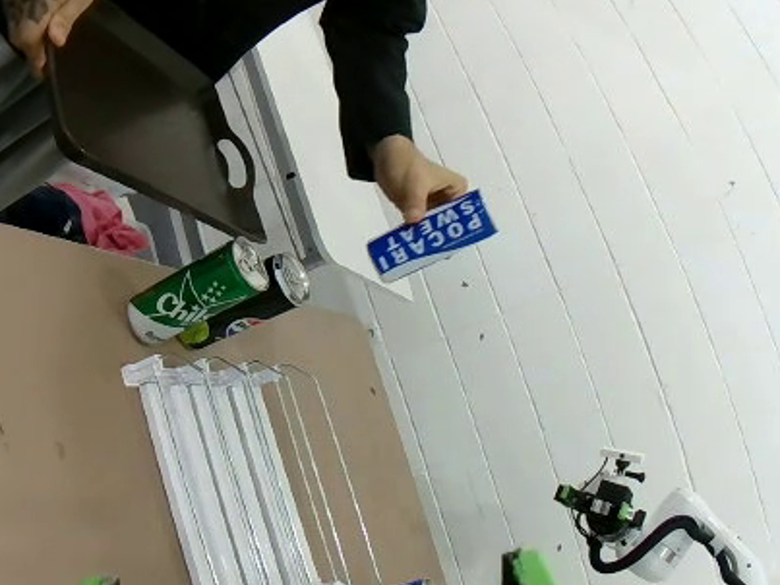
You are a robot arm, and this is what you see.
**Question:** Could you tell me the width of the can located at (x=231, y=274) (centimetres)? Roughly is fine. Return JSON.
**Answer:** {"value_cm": 5}

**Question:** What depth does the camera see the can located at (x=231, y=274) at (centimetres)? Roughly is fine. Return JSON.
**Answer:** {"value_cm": 58}

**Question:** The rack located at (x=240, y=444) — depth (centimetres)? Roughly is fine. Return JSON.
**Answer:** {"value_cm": 72}

